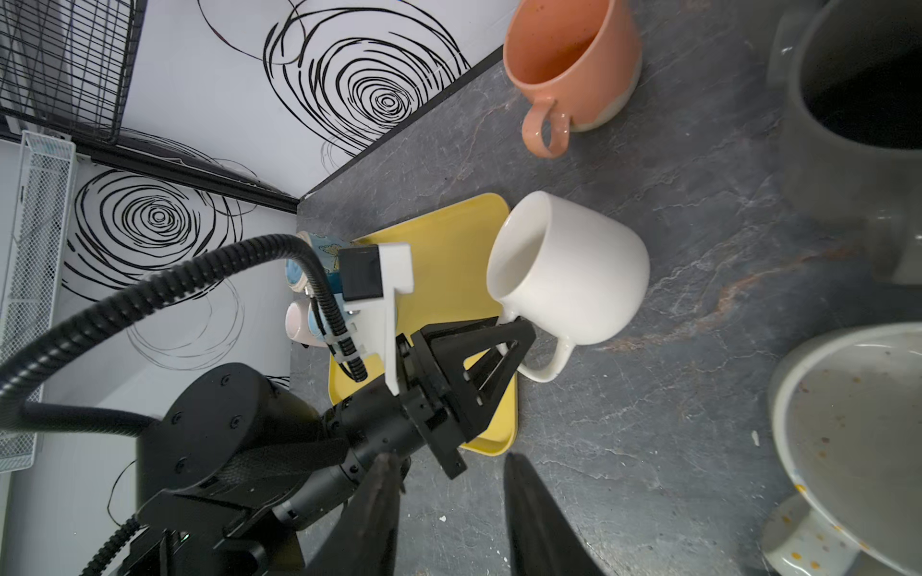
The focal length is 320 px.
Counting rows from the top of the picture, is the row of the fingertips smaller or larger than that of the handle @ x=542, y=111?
larger

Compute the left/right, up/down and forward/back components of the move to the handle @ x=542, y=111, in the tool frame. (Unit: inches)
3.0 in right, 3.5 in up, 8.6 in forward

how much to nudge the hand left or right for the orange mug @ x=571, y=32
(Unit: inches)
4.3 in right

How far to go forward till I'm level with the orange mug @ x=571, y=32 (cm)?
28.0 cm

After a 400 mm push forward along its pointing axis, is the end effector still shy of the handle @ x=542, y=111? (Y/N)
N

